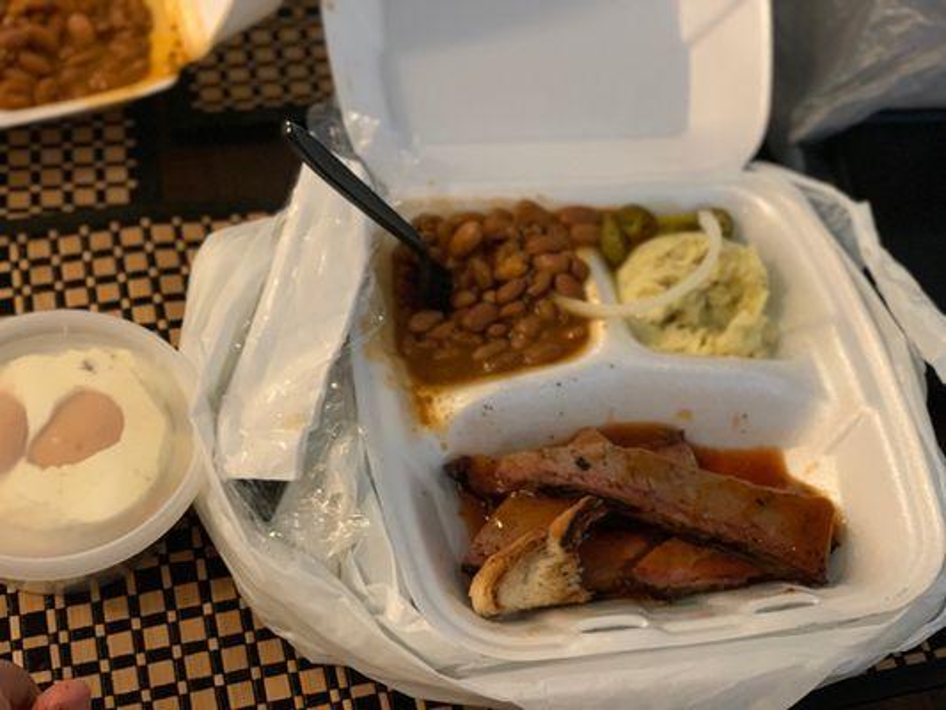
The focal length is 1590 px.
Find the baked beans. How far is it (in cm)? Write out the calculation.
Pixel: (494, 291)
Endpoints: (405, 357), (599, 215)
Span in pixels = √((599 - 405)² + (357 - 215)²) = 240 px
Physical span ≈ 11.2 cm
Distance from the camera = focal length × physical span / span in pixels = 1590 × 11.2 / 240 = 74.2 cm
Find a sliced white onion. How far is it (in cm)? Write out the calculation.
Pixel: (668, 293)
Endpoints: (575, 315), (721, 247)
Span in pixels = √((721 - 575)² + (315 - 247)²) = 161 px
Physical span ≈ 7.5 cm
Distance from the camera = focal length × physical span / span in pixels = 1590 × 7.5 / 161 = 74.1 cm
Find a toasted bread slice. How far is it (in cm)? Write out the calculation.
Pixel: (538, 567)
Endpoints: (478, 613), (604, 512)
Span in pixels = √((604 - 478)² + (613 - 512)²) = 161 px
Physical span ≈ 6.6 cm
Distance from the camera = focal length × physical span / span in pixels = 1590 × 6.6 / 161 = 65.2 cm
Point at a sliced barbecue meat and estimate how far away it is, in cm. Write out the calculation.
Pixel: (671, 499)
Endpoints: (455, 460), (831, 538)
Span in pixels = √((831 - 455)² + (538 - 460)²) = 384 px
Physical span ≈ 16.4 cm
Distance from the camera = focal length × physical span / span in pixels = 1590 × 16.4 / 384 = 67.9 cm
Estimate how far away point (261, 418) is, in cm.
66.6
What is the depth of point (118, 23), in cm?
82.1
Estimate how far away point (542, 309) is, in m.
0.74
